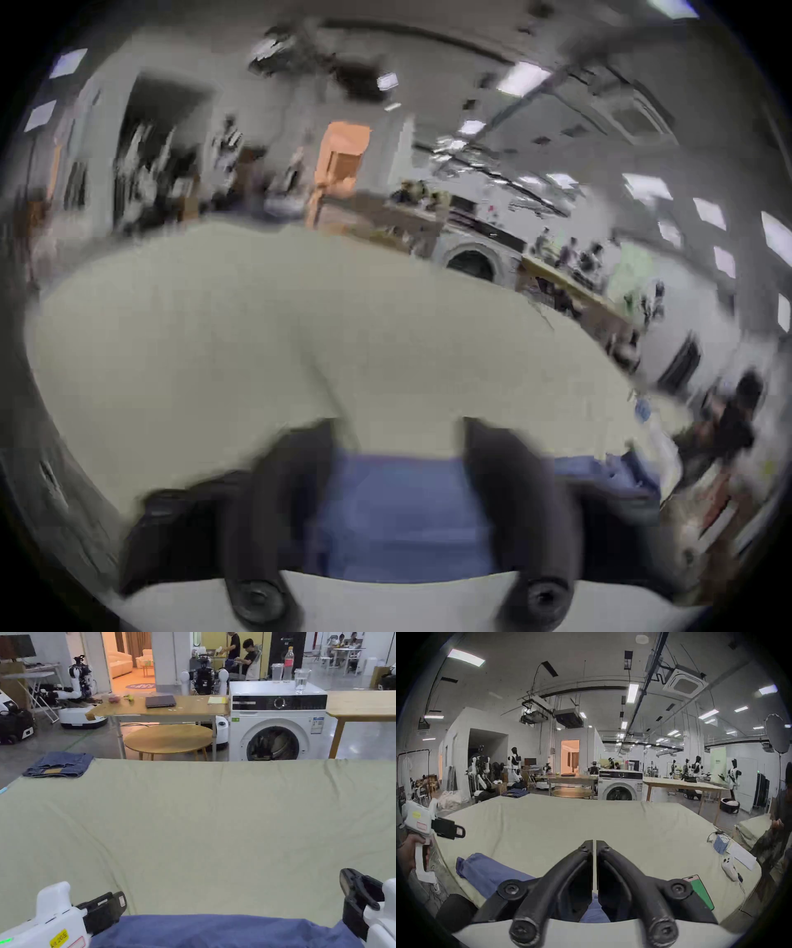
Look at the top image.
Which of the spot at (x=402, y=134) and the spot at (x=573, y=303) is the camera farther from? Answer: the spot at (x=402, y=134)
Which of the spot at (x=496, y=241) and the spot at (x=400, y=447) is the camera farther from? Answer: the spot at (x=496, y=241)
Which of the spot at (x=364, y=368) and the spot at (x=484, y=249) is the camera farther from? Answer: the spot at (x=484, y=249)
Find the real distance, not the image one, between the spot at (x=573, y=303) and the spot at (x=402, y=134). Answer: 5.5 m
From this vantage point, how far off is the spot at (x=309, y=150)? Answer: 4.8 m
